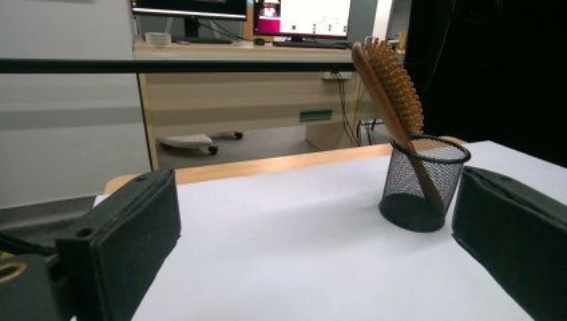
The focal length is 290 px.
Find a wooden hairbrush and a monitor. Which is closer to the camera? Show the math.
Wooden hairbrush: pixel (383, 72), depth ≈ 30.1 cm
Monitor: pixel (301, 20), depth ≈ 175.3 cm
Depths: 30.1 < 175.3
Closer to the camera: wooden hairbrush
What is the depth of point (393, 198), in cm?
36.3
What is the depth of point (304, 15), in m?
1.74
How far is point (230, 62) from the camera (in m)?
1.07
